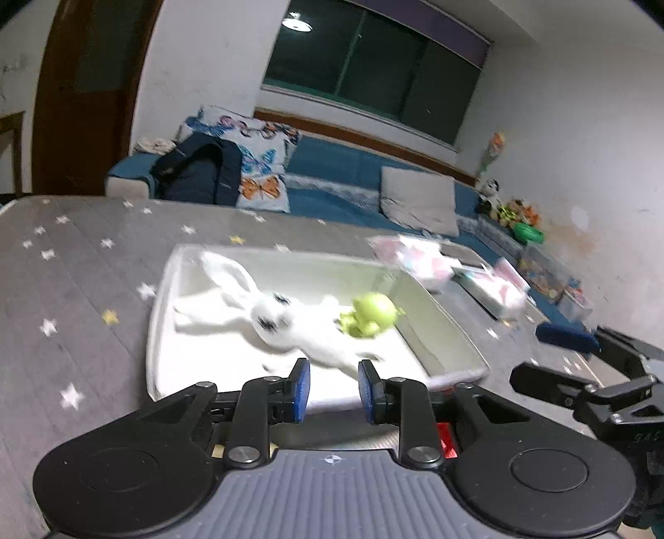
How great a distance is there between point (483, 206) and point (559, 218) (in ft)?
2.245

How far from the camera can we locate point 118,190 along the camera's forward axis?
0.957 meters

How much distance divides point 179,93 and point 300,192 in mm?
1052

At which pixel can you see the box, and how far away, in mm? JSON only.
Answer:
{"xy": [166, 290], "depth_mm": 233}

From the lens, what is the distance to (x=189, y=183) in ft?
3.761

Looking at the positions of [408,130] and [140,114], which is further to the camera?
[408,130]

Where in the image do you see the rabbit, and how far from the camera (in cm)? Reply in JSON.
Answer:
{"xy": [270, 319], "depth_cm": 28.7}

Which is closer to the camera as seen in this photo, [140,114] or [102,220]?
[102,220]

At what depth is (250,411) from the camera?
8.2 centimetres

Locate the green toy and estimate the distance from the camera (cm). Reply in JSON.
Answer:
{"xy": [372, 313], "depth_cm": 34.5}

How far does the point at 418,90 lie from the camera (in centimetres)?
244.6

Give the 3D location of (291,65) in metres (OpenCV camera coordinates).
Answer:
(-0.360, -1.890, 2.054)

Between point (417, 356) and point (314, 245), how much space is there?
28.2cm

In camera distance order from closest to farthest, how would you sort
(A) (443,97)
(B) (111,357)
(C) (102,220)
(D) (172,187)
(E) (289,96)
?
(B) (111,357), (C) (102,220), (D) (172,187), (E) (289,96), (A) (443,97)

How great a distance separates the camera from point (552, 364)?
0.454 meters

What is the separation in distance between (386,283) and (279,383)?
316mm

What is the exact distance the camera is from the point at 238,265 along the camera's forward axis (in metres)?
0.308

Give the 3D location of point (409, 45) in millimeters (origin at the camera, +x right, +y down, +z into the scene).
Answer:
(706, -2313, 2143)

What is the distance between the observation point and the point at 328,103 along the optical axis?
2193mm

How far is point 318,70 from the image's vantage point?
7.059ft
